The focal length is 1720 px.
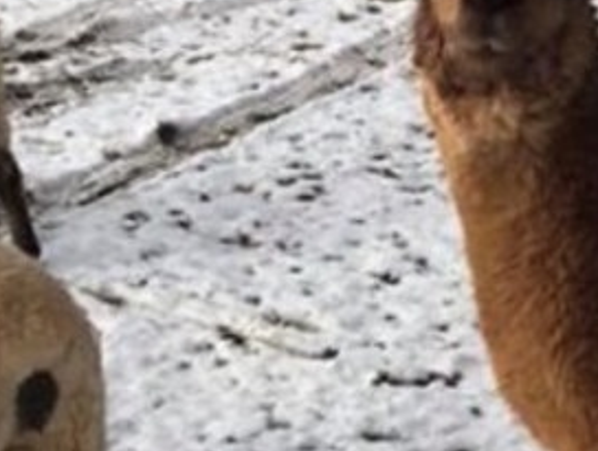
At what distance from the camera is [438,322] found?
6.48 metres

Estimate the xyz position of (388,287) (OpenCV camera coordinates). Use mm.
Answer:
(354, 244, 6845)

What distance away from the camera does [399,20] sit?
10547 millimetres

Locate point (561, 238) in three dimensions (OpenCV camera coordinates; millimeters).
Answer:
(484, 25, 3151)

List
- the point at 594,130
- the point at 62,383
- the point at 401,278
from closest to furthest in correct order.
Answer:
the point at 594,130 < the point at 62,383 < the point at 401,278

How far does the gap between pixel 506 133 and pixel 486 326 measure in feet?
1.53

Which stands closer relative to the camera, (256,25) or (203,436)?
(203,436)

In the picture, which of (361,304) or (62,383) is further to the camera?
(361,304)

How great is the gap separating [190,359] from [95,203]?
180 centimetres

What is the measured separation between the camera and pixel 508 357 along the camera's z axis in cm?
329

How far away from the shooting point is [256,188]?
8.00m

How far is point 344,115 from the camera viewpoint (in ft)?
29.0

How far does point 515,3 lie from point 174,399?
11.3ft

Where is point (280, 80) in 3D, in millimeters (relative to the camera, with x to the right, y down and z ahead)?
(-104, -805, 9556)

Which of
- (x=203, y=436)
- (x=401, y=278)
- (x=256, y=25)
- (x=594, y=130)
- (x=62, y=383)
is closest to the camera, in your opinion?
(x=594, y=130)

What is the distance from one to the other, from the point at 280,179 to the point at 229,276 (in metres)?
1.10

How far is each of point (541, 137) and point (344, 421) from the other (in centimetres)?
296

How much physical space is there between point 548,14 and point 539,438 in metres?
0.90

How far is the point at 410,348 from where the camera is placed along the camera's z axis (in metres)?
6.29

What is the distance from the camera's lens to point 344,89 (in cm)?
932

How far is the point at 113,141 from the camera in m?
8.71

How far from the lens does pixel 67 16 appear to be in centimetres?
1111

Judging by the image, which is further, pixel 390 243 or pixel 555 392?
pixel 390 243
